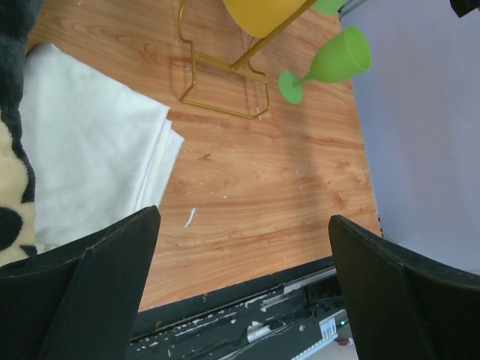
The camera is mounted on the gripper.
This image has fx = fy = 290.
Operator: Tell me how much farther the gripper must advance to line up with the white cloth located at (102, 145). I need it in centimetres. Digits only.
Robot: 17.9
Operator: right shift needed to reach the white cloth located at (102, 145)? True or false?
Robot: false
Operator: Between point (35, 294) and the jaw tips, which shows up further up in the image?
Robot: the jaw tips
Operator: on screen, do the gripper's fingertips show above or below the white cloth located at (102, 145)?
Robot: below
